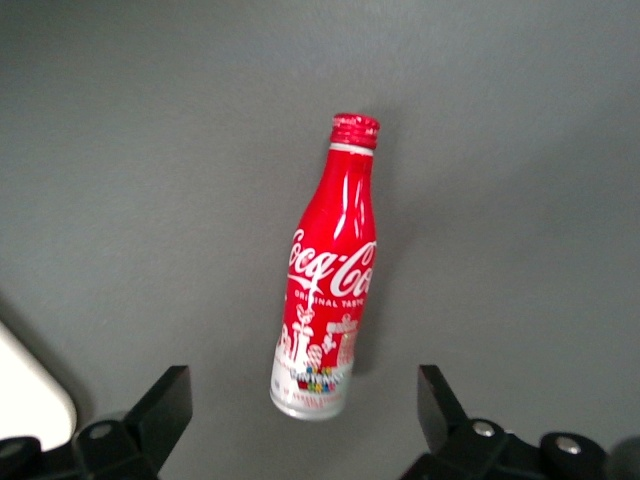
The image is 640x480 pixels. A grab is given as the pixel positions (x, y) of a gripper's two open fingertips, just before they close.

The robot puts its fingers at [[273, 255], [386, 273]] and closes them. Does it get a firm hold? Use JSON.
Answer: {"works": true}

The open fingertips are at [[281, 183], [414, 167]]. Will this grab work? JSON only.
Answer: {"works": false, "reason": "off_balance"}

